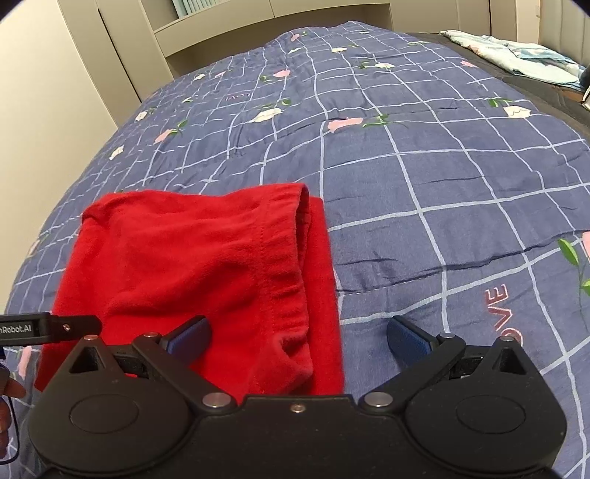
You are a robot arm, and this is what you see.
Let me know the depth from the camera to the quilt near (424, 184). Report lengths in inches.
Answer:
7.4 inches
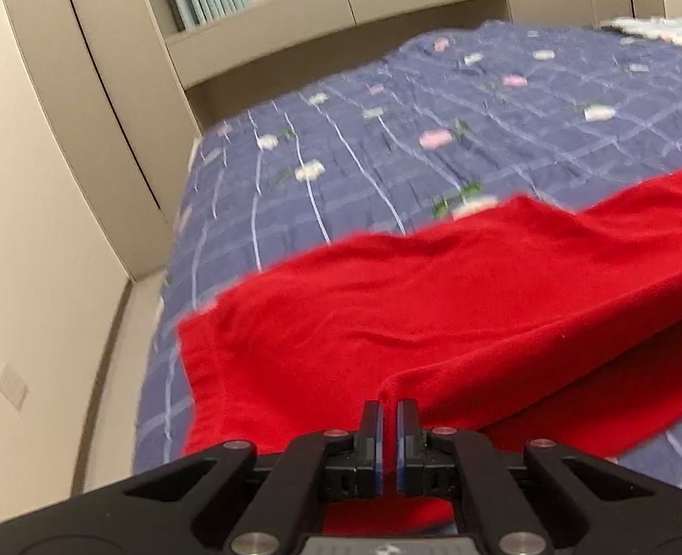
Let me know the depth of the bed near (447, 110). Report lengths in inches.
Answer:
24.7 inches
